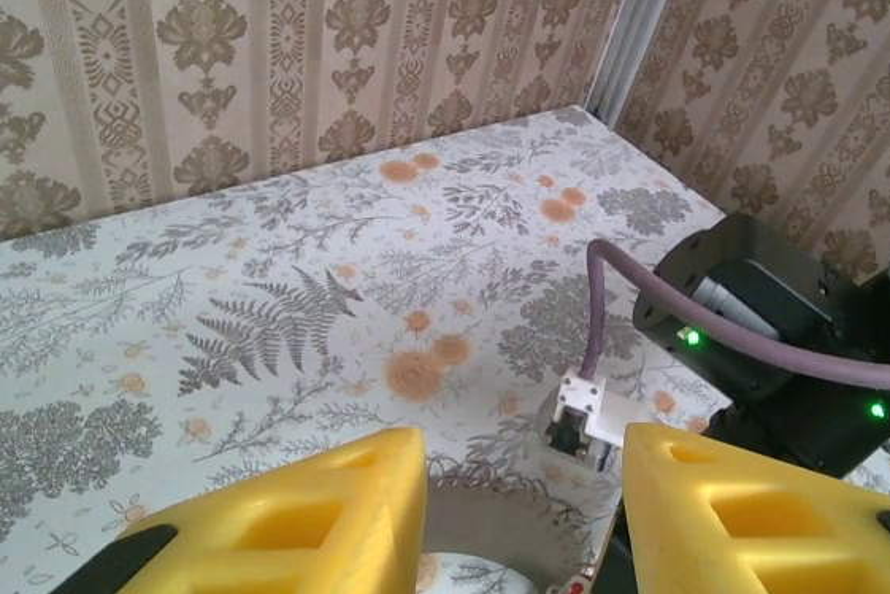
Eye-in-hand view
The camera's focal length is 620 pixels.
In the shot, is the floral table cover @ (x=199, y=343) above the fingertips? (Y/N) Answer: Y.
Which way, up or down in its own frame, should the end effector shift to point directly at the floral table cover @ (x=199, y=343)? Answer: Down.
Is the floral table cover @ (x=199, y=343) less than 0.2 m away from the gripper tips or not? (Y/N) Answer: N.
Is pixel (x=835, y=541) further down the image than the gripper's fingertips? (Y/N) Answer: Y.
